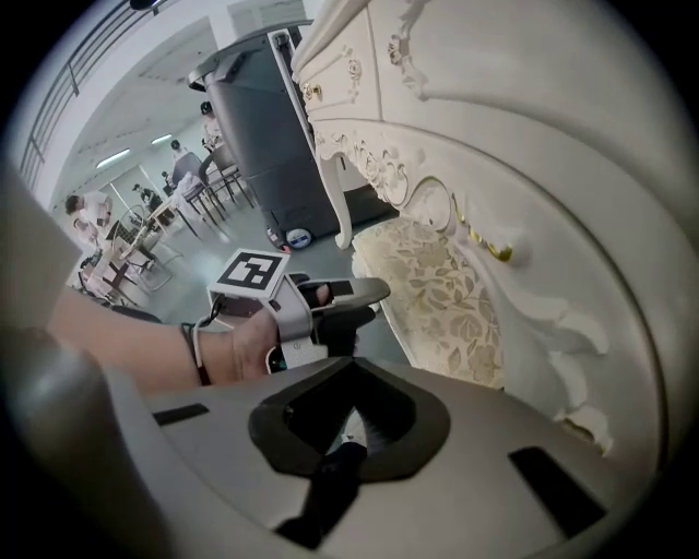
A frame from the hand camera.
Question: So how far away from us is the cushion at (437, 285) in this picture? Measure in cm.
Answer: ~22.6 cm

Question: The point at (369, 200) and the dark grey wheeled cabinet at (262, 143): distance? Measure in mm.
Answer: ~559 mm

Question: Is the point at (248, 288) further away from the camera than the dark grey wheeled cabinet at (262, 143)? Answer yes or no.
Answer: no

